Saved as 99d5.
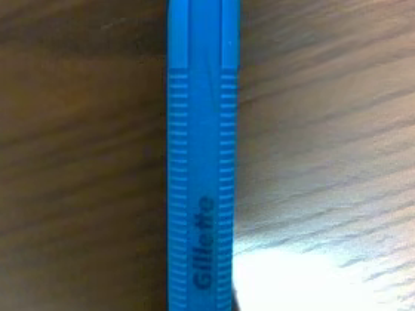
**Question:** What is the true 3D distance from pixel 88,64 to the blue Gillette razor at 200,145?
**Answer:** roughly 23 mm

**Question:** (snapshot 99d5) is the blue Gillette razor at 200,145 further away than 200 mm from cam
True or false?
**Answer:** false

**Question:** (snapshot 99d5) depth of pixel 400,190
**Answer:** roughly 90 mm

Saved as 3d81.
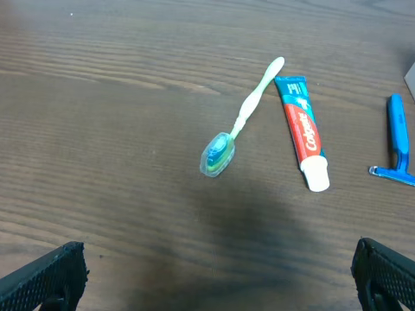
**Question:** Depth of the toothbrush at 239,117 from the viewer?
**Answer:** roughly 279 mm

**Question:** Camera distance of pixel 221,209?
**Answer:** roughly 223 mm

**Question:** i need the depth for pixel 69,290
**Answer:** roughly 89 mm

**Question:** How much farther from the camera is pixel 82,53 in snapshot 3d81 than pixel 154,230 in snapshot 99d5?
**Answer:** 261 mm

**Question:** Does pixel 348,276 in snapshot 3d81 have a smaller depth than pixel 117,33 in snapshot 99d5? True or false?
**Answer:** false

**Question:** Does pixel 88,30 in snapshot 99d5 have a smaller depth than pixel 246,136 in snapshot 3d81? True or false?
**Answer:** true

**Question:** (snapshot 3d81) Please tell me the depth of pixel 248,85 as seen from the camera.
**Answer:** roughly 312 mm

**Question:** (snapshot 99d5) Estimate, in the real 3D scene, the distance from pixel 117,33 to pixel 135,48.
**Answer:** roughly 4 mm

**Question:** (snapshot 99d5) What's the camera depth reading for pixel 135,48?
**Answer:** roughly 78 mm

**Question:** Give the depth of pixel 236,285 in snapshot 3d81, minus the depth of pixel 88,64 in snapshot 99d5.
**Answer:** 112 mm

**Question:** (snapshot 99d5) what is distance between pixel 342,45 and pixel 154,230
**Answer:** roughly 45 mm

